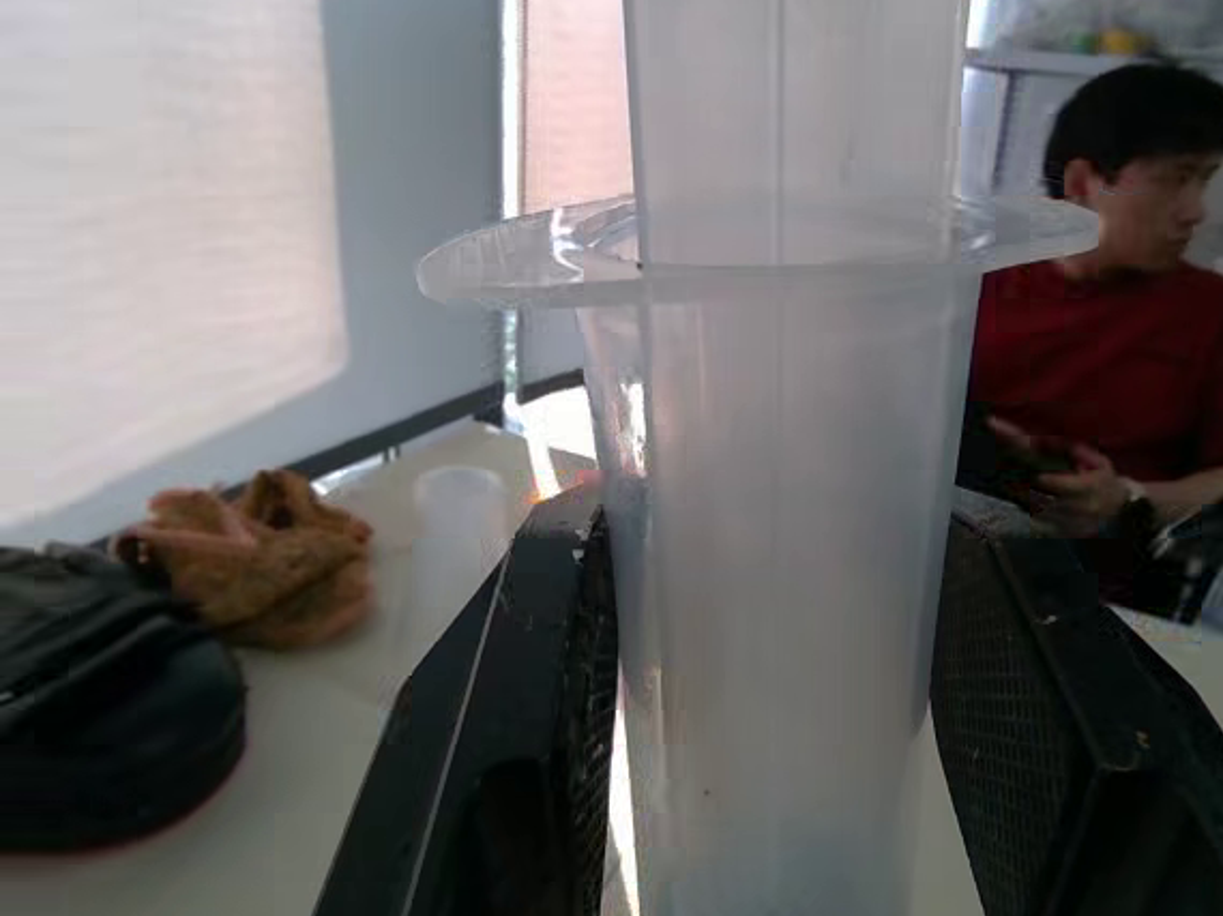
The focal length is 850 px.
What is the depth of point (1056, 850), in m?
0.063
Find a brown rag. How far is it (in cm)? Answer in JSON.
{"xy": [269, 563], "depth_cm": 49.9}
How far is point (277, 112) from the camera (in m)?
0.789
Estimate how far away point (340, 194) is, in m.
0.863
